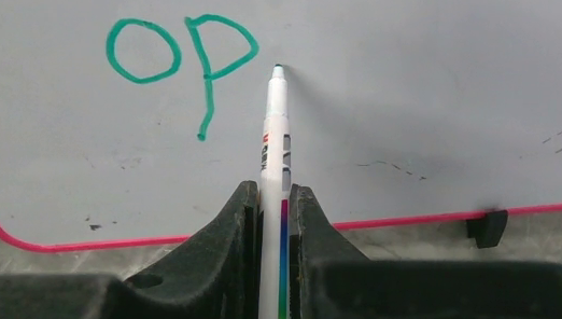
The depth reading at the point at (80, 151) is 228 millimetres.
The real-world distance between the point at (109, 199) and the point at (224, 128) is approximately 79 millimetres.
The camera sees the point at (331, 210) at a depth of 275 millimetres.
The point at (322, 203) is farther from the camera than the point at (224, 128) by 43 millimetres.
